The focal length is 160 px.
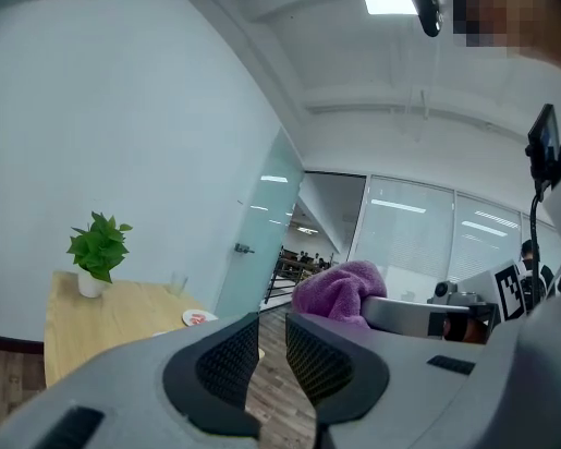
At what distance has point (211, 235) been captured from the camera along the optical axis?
1262mm

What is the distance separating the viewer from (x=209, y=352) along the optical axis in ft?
0.19

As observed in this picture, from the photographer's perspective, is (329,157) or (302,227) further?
(302,227)

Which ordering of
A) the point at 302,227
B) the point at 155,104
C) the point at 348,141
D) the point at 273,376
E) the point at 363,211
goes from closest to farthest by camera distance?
1. the point at 155,104
2. the point at 273,376
3. the point at 363,211
4. the point at 348,141
5. the point at 302,227

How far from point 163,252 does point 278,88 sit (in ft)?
7.81

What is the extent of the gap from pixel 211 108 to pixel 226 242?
109.0cm

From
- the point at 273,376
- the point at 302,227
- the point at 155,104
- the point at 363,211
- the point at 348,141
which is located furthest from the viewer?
the point at 302,227

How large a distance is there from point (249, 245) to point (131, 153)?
4.126ft

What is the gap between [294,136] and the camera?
7.898ft

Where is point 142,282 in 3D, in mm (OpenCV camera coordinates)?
(-641, 267, 594)

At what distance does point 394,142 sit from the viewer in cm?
189.4

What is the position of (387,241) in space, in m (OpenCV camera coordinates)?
(1.204, 0.180, 1.679)

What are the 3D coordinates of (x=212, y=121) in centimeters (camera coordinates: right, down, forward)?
(-49.6, -77.9, 107.2)

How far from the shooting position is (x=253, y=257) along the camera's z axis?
67.22 inches

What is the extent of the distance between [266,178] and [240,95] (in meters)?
0.83

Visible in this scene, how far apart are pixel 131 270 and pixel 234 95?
1.53 metres

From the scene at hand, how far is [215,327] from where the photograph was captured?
0.08 m

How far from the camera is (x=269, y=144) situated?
167.0 cm

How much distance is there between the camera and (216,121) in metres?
1.09

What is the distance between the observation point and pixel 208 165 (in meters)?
1.13

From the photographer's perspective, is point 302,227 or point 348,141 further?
point 302,227

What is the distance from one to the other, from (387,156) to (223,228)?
2182mm

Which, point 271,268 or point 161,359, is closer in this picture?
point 161,359
